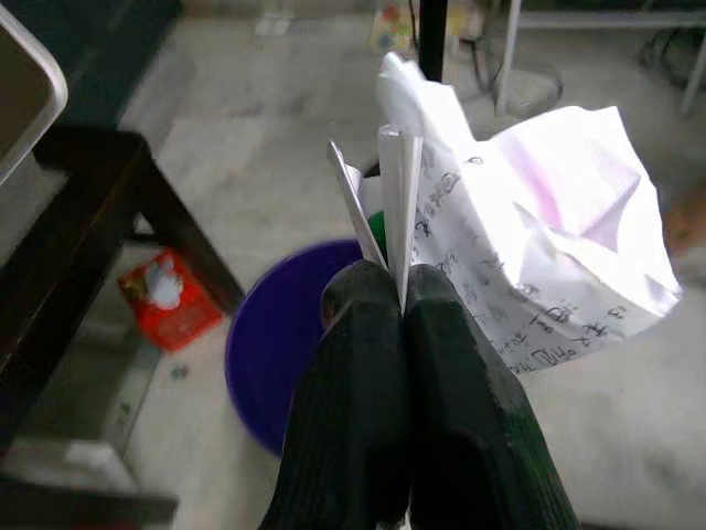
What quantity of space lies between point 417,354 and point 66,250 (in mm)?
457

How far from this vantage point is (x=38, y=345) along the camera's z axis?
40.7 centimetres

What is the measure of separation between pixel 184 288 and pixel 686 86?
1092 millimetres

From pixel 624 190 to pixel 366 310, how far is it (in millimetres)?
91

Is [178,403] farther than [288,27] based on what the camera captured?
No

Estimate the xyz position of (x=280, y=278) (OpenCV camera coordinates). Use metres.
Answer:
(-0.089, 0.021, 0.557)

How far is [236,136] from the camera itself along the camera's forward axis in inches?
42.34

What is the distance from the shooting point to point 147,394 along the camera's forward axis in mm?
809

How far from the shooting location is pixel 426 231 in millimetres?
117

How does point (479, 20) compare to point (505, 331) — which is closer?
point (505, 331)

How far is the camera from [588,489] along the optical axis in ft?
2.193

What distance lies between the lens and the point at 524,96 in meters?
1.050

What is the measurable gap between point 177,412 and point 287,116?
2.310 feet

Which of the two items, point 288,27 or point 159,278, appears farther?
point 288,27

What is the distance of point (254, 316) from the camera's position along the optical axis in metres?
0.537

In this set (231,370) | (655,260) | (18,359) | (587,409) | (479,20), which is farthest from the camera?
(479,20)

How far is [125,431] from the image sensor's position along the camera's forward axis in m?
0.775

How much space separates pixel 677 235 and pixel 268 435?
806 mm

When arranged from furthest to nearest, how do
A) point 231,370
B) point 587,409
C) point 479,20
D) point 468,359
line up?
point 479,20
point 587,409
point 231,370
point 468,359

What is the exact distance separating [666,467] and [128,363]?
902 mm

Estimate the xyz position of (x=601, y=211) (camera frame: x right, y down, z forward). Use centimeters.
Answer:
(6.4, -1.3, 11.6)

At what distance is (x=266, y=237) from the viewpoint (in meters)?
0.927

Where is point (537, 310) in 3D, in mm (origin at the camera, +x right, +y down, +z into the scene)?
(45, 12, 110)
